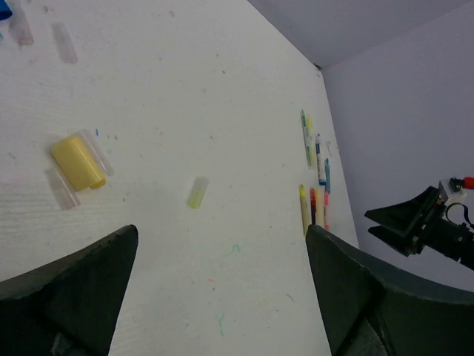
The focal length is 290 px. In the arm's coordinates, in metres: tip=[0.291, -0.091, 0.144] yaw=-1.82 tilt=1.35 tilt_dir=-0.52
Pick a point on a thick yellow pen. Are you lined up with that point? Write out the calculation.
Thick yellow pen: at (305, 216)
Going straight down, the gripper lands at: (94, 252)
Gap right in the picture ≈ 0.393 m
Gap up in the picture ≈ 0.109 m
Picture right, in the arm's axes = (cos(yaw), sin(yaw)) = (cos(-1.82), sin(-1.82)) = (-0.247, -0.969)
Picture up, in the arm's axes = (-sin(yaw), cos(yaw)) = (0.969, -0.247)
Move = gap right × picture right + gap up × picture up = 0.393 × (-0.247, -0.969) + 0.109 × (0.969, -0.247) = (0.009, -0.408) m
Goal = tip + move = (0.291, -0.091) + (0.009, -0.408) = (0.300, -0.499) m
Length of the move = √(0.009² + (-0.408)²) = 0.408 m
Lined up (within 0.02 m)? 0.408 ≥ 0.02, so no
